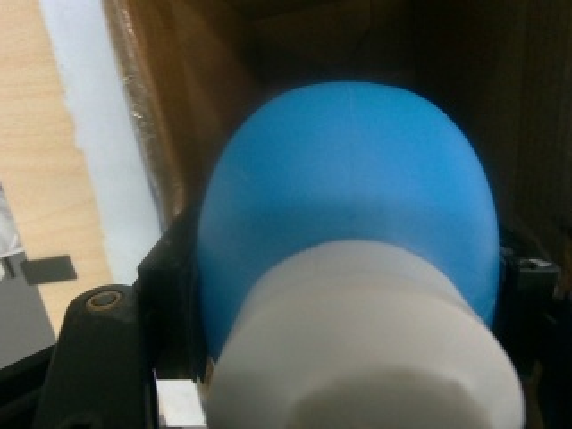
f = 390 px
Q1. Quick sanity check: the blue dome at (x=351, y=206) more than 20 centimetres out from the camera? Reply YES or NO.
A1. NO

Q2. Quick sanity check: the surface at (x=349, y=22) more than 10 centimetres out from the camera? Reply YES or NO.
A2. YES

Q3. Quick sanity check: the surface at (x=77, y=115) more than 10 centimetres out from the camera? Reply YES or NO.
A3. YES

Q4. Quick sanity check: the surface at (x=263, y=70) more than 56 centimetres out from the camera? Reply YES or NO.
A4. NO

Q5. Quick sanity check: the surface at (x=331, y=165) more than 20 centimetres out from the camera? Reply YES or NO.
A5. NO

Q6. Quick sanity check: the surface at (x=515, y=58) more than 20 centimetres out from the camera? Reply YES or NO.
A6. NO

